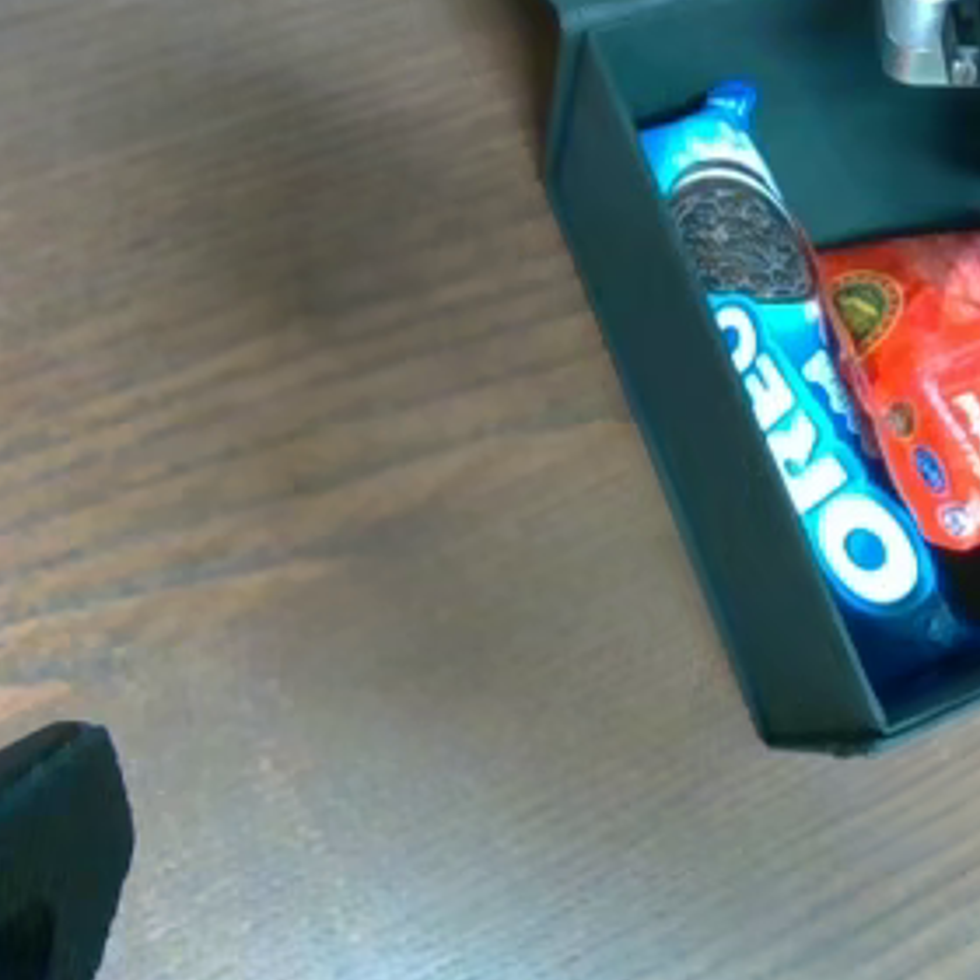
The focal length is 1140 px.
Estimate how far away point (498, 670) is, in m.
0.31
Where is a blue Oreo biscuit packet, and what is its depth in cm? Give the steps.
Location: (743, 239)
Endpoints: (694, 112), (918, 667)
Span in the image = sqrt((918 - 694)**2 + (667 - 112)**2) = 598 px
Real span ~ 15.9 cm
Depth = focal length * real span / span in the image = 1140 * 15.9 / 598 = 30.3 cm
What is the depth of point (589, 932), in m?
0.29
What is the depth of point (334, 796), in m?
0.29
